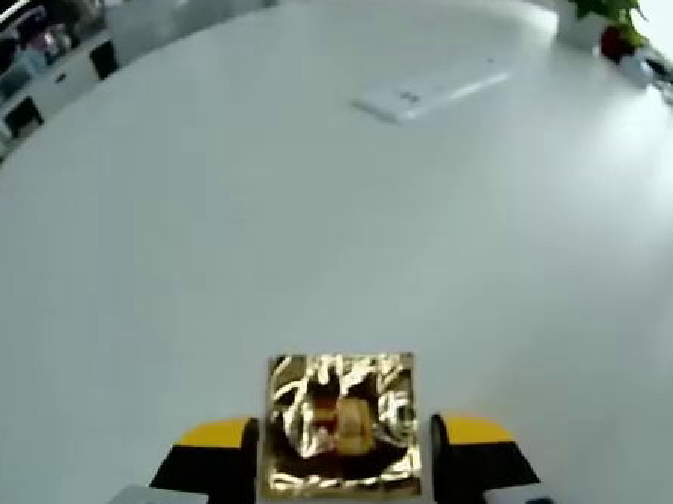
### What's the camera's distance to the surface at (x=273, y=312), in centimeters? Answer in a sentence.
Measured from the camera, the surface at (x=273, y=312) is 14.9 cm away.

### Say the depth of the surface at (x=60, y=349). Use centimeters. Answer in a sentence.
From the lens, the surface at (x=60, y=349) is about 13.6 cm away.

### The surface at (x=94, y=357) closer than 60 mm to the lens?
no

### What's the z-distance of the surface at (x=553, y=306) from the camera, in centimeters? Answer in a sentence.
Looking through the camera, the surface at (x=553, y=306) is about 14.3 cm away.

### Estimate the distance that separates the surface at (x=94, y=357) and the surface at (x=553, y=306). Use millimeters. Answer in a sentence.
The surface at (x=94, y=357) and the surface at (x=553, y=306) are 256 mm apart.

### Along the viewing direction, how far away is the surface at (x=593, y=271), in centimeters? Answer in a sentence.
The surface at (x=593, y=271) sits 15.4 cm from the camera.

